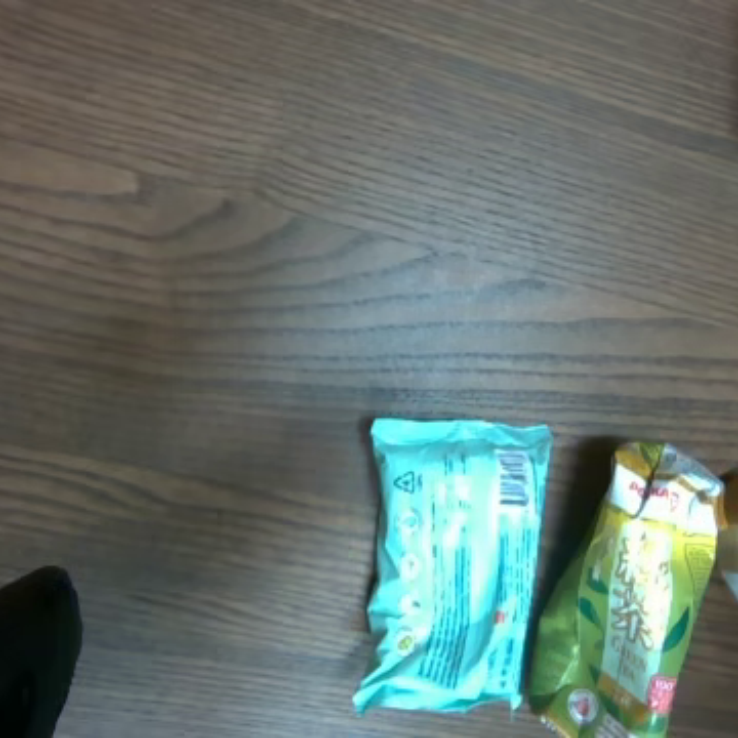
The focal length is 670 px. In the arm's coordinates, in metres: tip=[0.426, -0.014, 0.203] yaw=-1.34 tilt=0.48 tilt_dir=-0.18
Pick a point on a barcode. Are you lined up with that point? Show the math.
Barcode: pixel (511, 460)
Spot straight below the gripper: (320, 439)
Error right in the image ≈ 0.082 m
Error up in the image ≈ -0.008 m
Image right, in the arm's axes = (cos(yaw), sin(yaw)) = (cos(-1.34), sin(-1.34)) = (0.229, -0.973)
Image up, in the arm's axes = (-sin(yaw), cos(yaw)) = (0.973, 0.229)
Move = error right × image right + error up × image up = 0.082 × (0.229, -0.973) + (-0.008) × (0.973, 0.229) = (0.011, -0.082) m
Goal = tip + move = (0.426, -0.014) + (0.011, -0.082) = (0.437, -0.096) m
Distance to move = √(0.011² + (-0.082)²) = 0.083 m
Lined up (within 0.02 m)? 0.083 ≥ 0.02, so no
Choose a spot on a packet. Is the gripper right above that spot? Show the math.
Packet: pixel (462, 468)
Spot straight below the gripper: (320, 439)
Error right in the image ≈ 0.059 m
Error up in the image ≈ -0.011 m
Image right, in the arm's axes = (cos(yaw), sin(yaw)) = (cos(-1.34), sin(-1.34)) = (0.229, -0.973)
Image up, in the arm's axes = (-sin(yaw), cos(yaw)) = (0.973, 0.229)
Move = error right × image right + error up × image up = 0.059 × (0.229, -0.973) + (-0.011) × (0.973, 0.229) = (0.003, -0.060) m
Goal = tip + move = (0.426, -0.014) + (0.003, -0.060) = (0.429, -0.074) m
Distance to move = √(0.003² + (-0.060)²) = 0.060 m
Lined up (within 0.02 m)? 0.060 ≥ 0.02, so no
